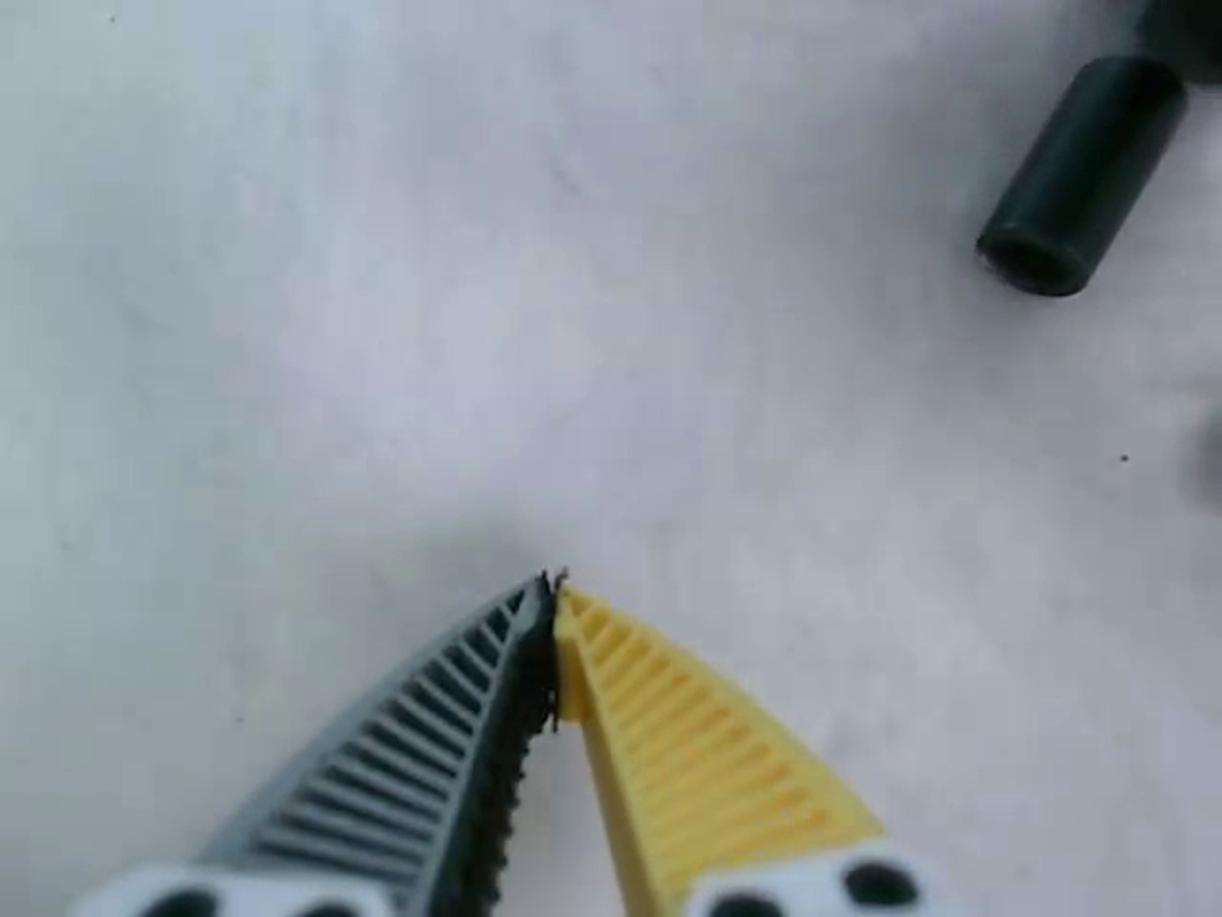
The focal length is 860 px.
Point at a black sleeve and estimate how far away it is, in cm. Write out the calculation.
Location: (1087, 172)
Opposite edges: (1034, 142), (1134, 201)
Size in the image = √((1134 − 1034)² + (201 − 142)²) = 116 px
Actual size ≈ 1.7 cm
Distance = focal length × actual size / size in the image = 860 × 1.7 / 116 = 12.6 cm
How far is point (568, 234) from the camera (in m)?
0.153
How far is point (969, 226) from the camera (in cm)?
14.5
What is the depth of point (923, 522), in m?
0.138
